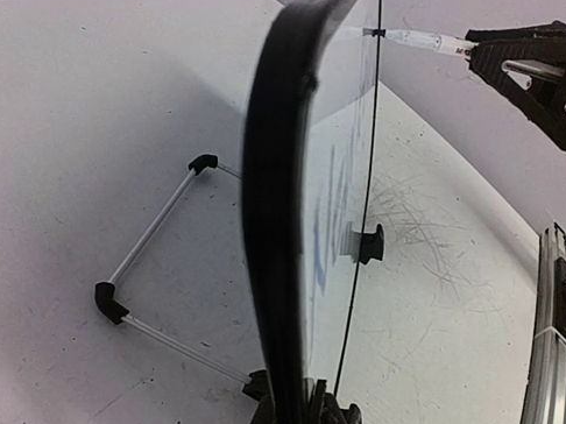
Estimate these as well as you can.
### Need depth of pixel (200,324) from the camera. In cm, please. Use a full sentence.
In this image, the depth of pixel (200,324) is roughly 23.2 cm.

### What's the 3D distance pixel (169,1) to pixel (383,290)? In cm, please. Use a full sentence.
From pixel (169,1) to pixel (383,290) it is 48.7 cm.

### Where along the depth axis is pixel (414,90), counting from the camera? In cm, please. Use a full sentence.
Relative to the camera, pixel (414,90) sits at a depth of 67.1 cm.

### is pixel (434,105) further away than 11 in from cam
yes

